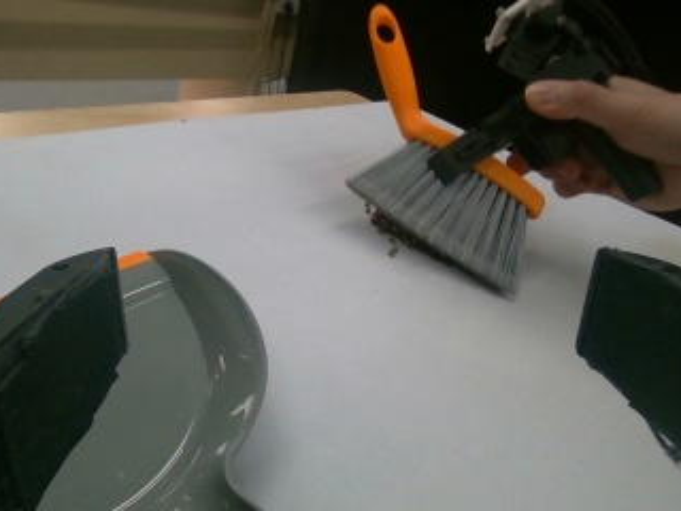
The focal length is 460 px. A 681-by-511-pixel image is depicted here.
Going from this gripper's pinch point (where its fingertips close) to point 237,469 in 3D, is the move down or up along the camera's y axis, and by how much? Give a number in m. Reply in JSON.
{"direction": "down", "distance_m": 0.079}

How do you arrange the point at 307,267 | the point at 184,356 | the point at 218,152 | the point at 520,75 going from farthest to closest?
the point at 218,152 > the point at 520,75 > the point at 307,267 > the point at 184,356

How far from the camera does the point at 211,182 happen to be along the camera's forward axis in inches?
14.40

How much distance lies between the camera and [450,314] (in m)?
0.31

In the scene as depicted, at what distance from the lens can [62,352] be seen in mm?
64

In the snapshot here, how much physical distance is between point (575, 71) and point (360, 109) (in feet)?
1.23

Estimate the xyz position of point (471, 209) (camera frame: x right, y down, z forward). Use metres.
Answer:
(0.092, -0.033, 0.338)

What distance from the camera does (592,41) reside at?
320 mm

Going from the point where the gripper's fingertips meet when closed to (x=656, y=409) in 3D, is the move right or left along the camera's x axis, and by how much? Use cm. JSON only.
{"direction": "right", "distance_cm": 5.3}

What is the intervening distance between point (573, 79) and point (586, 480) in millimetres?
236

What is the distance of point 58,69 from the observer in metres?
1.29

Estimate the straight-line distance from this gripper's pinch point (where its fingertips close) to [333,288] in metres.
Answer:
0.18

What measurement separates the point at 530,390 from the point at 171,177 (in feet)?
0.95

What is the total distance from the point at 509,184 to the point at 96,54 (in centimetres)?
144.0

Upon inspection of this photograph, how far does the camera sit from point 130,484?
16.1 centimetres

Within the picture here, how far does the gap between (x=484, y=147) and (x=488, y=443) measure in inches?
7.69

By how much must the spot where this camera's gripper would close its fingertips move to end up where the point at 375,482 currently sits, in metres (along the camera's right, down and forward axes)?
(0.014, 0.088, 0.080)

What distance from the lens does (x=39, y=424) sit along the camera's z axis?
2.34 inches

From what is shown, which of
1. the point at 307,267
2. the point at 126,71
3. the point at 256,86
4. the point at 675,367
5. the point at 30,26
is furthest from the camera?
the point at 256,86

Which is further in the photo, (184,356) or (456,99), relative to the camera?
(456,99)

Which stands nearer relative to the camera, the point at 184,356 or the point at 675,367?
the point at 675,367

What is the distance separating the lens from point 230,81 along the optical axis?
171.9cm

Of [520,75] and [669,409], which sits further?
[520,75]

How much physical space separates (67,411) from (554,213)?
51.9 centimetres

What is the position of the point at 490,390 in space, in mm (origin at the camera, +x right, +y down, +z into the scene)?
(80, 73, 257)

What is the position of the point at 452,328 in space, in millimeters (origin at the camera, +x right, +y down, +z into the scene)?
(68, 45, 292)

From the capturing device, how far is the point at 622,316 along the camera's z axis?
0.290 ft
